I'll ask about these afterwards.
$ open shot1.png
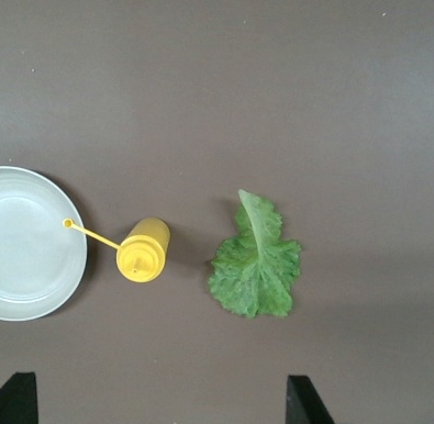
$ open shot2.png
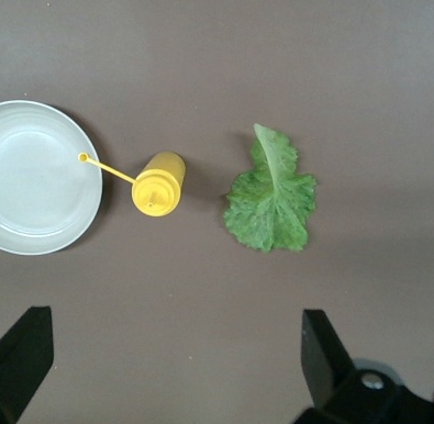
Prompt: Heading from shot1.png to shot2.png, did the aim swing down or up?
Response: down

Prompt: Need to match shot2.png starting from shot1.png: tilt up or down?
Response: down

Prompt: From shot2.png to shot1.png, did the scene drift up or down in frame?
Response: down

